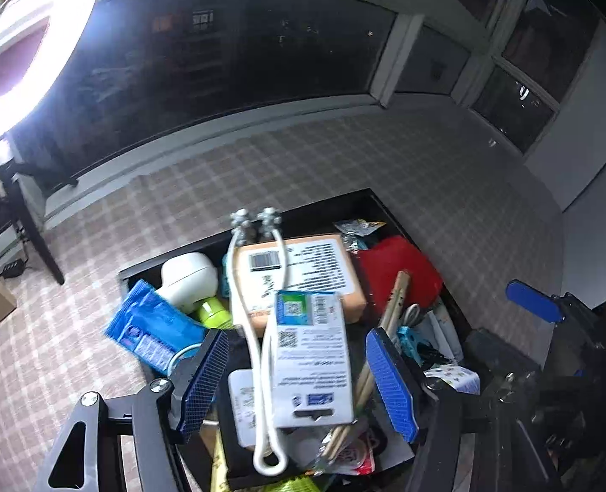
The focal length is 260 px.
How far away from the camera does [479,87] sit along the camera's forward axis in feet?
2.947

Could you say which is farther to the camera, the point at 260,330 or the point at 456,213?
the point at 456,213

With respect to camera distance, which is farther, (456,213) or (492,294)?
(456,213)

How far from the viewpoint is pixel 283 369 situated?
16.3 centimetres

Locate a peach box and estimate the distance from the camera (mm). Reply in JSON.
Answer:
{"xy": [301, 272], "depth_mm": 225}

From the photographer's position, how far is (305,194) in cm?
40.0

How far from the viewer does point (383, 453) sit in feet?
0.584

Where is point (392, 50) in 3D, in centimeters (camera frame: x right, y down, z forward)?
(24.4, -53.6, 53.3)

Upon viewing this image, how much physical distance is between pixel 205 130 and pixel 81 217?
0.269 meters

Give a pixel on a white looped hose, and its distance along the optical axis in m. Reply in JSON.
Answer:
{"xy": [258, 357], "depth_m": 0.176}

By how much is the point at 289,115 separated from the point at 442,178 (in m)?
0.368

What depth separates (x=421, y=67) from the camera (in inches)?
27.40

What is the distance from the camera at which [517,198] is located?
608 millimetres

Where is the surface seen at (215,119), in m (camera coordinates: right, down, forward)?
(-0.167, -0.248, 0.446)

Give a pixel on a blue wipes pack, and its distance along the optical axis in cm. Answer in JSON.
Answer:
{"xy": [153, 327], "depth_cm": 20.4}

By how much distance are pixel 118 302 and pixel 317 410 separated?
10.11 inches

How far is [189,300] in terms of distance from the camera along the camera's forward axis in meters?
0.233

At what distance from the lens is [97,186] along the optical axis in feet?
1.072

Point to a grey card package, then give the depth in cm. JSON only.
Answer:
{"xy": [314, 357], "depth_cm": 17.2}

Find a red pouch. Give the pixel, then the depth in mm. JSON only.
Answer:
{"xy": [399, 268], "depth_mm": 271}

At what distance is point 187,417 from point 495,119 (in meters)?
1.492

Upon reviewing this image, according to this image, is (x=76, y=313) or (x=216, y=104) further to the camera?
(x=216, y=104)

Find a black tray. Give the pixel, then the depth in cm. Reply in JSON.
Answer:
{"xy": [336, 204], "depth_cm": 34.1}
